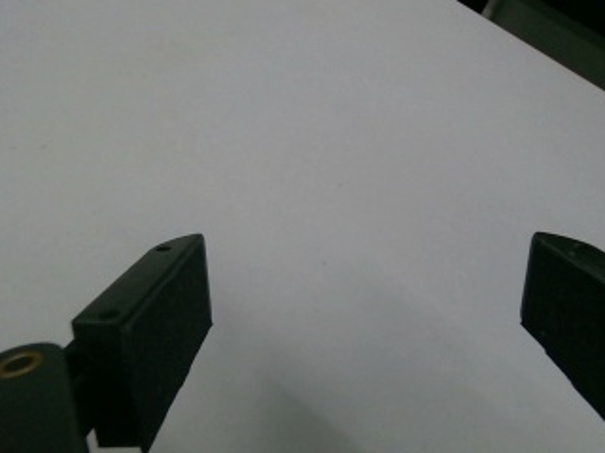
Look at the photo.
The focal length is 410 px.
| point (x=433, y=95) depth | 28cm |
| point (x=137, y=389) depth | 7cm |
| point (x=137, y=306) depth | 7cm |
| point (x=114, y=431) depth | 7cm |
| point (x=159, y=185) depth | 18cm |
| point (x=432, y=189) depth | 22cm |
